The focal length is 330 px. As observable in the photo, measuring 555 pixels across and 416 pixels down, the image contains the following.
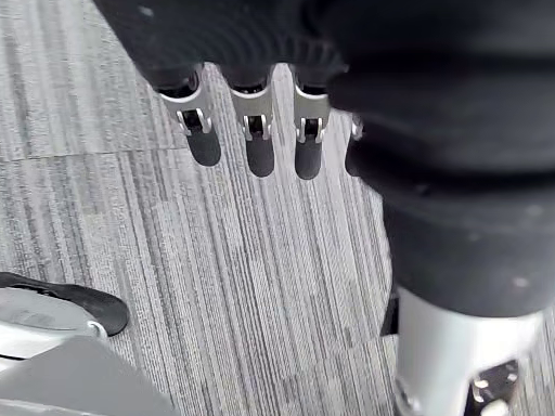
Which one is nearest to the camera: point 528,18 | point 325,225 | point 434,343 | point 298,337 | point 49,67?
point 528,18

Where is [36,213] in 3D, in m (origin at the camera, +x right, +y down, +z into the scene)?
(-0.352, 0.010, 0.509)

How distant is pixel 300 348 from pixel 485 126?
703mm

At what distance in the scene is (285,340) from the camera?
2.168 feet

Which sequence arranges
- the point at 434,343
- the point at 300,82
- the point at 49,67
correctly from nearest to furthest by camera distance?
the point at 434,343 → the point at 300,82 → the point at 49,67

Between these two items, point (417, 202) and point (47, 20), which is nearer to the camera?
point (417, 202)

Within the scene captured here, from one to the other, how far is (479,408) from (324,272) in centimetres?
65.0

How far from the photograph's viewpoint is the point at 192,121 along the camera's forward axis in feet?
0.453

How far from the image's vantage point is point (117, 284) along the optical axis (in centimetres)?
54.7

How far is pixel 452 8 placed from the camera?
0.126 ft

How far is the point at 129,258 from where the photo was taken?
1.826 feet

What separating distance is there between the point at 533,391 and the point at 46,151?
4.676 ft

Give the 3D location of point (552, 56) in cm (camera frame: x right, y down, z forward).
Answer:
(3.1, -1.7, 3.6)

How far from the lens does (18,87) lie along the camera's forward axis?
0.518 metres

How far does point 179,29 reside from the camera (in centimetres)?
6.6

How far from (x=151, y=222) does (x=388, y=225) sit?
56.5cm

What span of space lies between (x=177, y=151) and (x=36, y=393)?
50.5 cm

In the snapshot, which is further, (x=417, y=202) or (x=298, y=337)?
(x=298, y=337)

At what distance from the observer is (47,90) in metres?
0.531

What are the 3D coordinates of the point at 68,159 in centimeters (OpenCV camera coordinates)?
(-31.7, -7.2, 53.4)

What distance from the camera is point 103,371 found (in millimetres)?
181

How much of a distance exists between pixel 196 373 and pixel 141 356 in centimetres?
10.0
